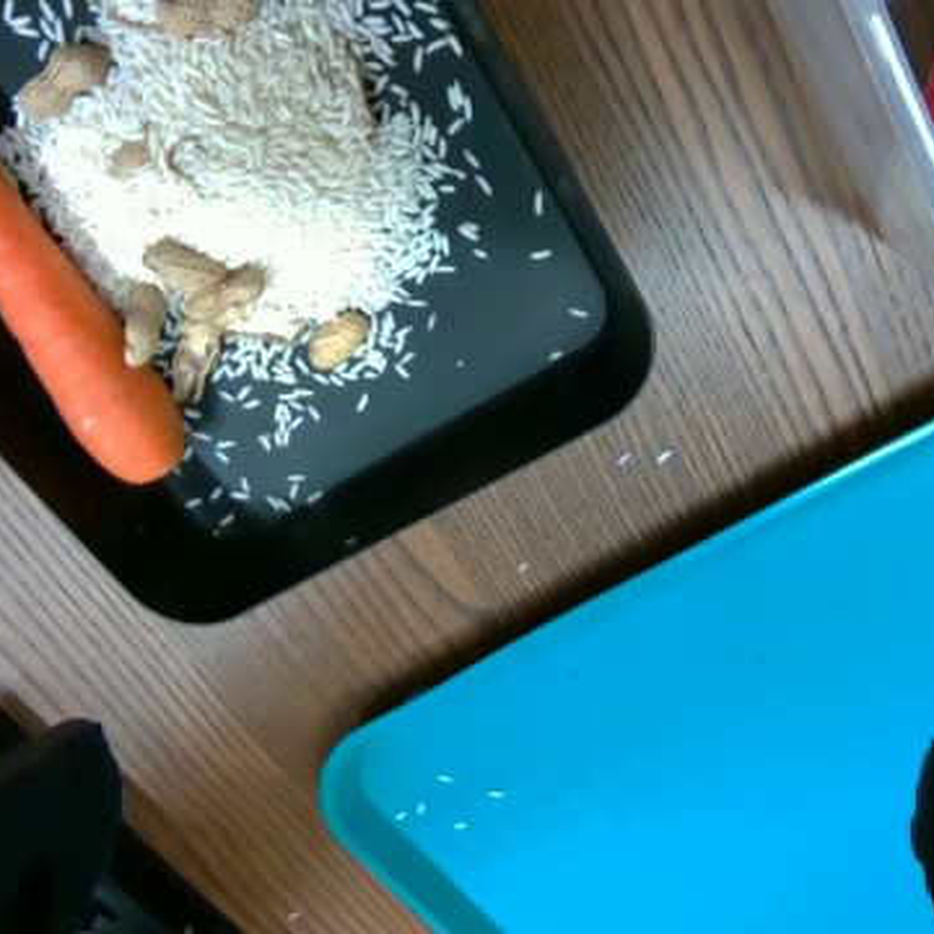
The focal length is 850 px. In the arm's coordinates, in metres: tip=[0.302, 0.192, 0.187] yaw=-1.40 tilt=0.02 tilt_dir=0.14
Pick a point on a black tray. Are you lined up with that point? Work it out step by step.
Black tray: at (525, 372)
Spot straight below the gripper: (517, 316)
Error right in the image ~ 0.003 m
Error up in the image ~ -0.019 m
Image right, in the arm's axes = (cos(yaw), sin(yaw)) = (cos(-1.40), sin(-1.40)) = (0.170, -0.985)
Image up, in the arm's axes = (-sin(yaw), cos(yaw)) = (0.985, 0.170)
Move = error right * image right + error up * image up = 0.003 * (0.170, -0.985) + (-0.019) * (0.985, 0.170) = (-0.018, -0.006) m
Goal = tip + move = (0.302, 0.192) + (-0.018, -0.006) = (0.284, 0.186) m
Distance to move = sqrt((-0.018)**2 + (-0.006)**2) = 0.019 m
Lined up (within 0.02 m)? 0.019 < 0.02, so yes
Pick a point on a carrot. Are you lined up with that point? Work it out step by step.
Carrot: at (115, 403)
Spot straight below the gripper: (517, 316)
Error right in the image ~ -0.121 m
Error up in the image ~ -0.022 m
Image right, in the arm's axes = (cos(yaw), sin(yaw)) = (cos(-1.40), sin(-1.40)) = (0.170, -0.985)
Image up, in the arm's axes = (-sin(yaw), cos(yaw)) = (0.985, 0.170)
Move = error right * image right + error up * image up = -0.121 * (0.170, -0.985) + (-0.022) * (0.985, 0.170) = (-0.042, 0.115) m
Goal = tip + move = (0.302, 0.192) + (-0.042, 0.115) = (0.260, 0.307) m
Distance to move = sqrt((-0.042)**2 + 0.115**2) = 0.122 m
Lined up (within 0.02 m)? 0.122 >= 0.02, so no
